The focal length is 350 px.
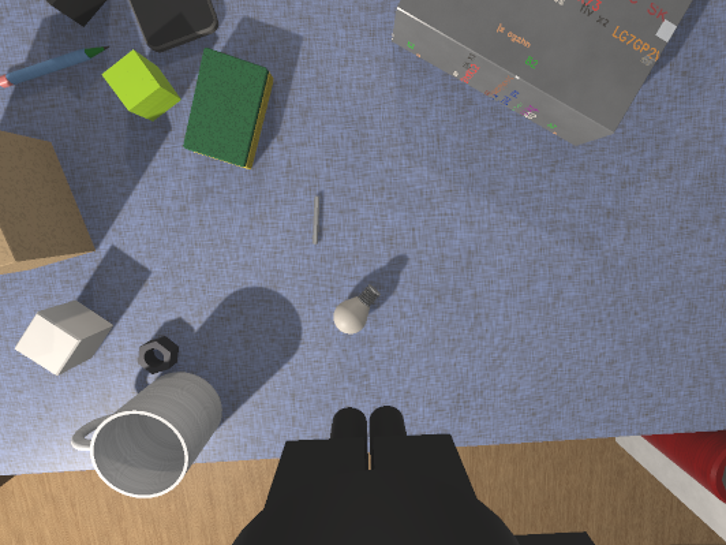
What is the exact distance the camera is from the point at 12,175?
0.979 feet

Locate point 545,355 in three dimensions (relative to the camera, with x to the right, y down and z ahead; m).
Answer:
(0.200, 0.091, 0.378)

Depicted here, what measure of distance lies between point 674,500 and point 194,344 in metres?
1.67

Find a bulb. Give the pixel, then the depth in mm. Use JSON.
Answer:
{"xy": [355, 310], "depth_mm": 341}

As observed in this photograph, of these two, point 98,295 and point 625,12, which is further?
point 98,295

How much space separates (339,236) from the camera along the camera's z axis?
0.36 m

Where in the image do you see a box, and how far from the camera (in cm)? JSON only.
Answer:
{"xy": [552, 23], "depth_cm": 27.4}

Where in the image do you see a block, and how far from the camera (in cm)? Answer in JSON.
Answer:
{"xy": [141, 86], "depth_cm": 30.4}

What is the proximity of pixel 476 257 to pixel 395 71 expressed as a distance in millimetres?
199

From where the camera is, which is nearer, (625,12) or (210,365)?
(625,12)

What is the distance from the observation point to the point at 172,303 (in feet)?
1.22

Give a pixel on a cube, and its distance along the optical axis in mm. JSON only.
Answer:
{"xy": [63, 336], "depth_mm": 331}

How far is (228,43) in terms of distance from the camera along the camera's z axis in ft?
1.08

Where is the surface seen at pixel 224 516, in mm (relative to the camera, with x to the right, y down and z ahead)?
(-477, 849, 1222)

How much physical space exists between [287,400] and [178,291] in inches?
6.53

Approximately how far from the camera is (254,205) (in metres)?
0.35

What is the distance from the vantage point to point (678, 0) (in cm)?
27.1

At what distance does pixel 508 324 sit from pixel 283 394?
257 mm

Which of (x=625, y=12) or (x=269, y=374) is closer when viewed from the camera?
(x=625, y=12)

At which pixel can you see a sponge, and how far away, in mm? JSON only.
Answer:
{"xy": [228, 108], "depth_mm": 317}

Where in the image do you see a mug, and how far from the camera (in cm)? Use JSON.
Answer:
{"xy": [149, 443], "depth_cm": 37.9}

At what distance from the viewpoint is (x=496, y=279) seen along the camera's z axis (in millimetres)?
365

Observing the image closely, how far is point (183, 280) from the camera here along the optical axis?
368 millimetres
